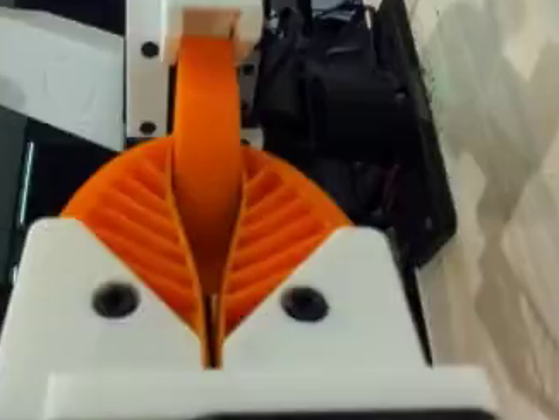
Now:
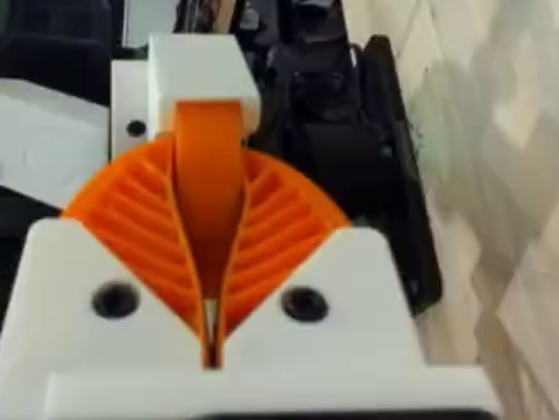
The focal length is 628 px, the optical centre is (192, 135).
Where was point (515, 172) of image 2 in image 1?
[524, 87]
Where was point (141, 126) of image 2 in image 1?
[153, 47]
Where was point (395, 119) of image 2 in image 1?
[408, 66]
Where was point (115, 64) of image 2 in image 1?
out of view
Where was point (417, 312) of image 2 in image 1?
[431, 254]
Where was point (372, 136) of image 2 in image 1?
[386, 83]
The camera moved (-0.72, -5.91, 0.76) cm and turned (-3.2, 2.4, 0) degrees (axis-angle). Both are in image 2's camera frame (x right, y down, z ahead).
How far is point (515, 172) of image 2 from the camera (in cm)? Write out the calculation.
In image 1: (524, 87)
Lens distortion: small
Without the rotation = (524, 87) rotated by (3.2, -2.4, 0) degrees = (493, 53)
Shift in y = 53 - 172 = -119 px
Pixels from centre = 53 - 135 = -82 px
Depth = (focal length * move down - pixels from centre * move ahead) / shift = (628 * (-5.91) - (-82) * 0.76) / (-119) = (-3711.48 - (-62.32)) / (-119) = -3649.16 / (-119) = 30.7 cm
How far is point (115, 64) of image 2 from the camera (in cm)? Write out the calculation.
In image 1: out of view, so can't triangulate
Estimated depth: about 29.2 cm
